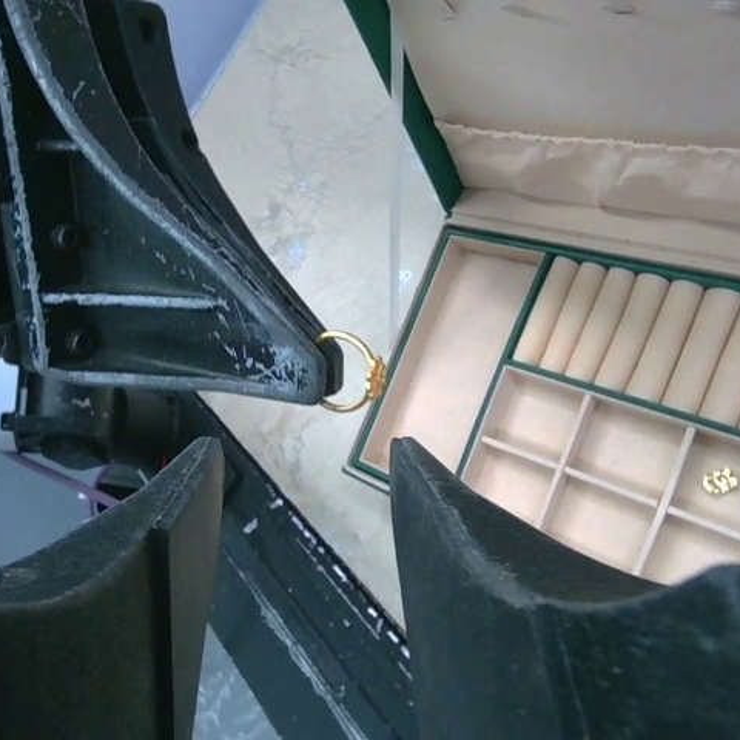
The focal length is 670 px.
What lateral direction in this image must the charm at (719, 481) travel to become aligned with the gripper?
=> left
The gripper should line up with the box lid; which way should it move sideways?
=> right
